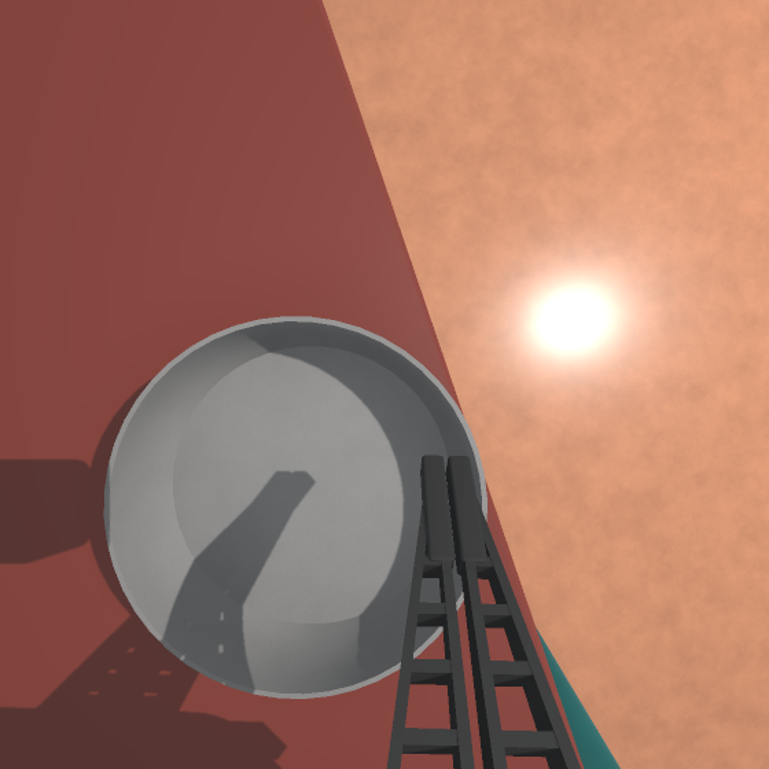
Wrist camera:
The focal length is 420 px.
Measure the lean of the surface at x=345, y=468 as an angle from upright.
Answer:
Around 90 degrees.
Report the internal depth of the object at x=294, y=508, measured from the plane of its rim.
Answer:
Around 2.8 cm.
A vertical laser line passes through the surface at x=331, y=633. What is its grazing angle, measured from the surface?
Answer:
Around 22 degrees.
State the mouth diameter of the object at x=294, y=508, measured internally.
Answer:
Around 11.5 cm.
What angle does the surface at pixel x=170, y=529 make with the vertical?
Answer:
Around 23 degrees.
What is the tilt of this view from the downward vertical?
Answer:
Around 1 degree.
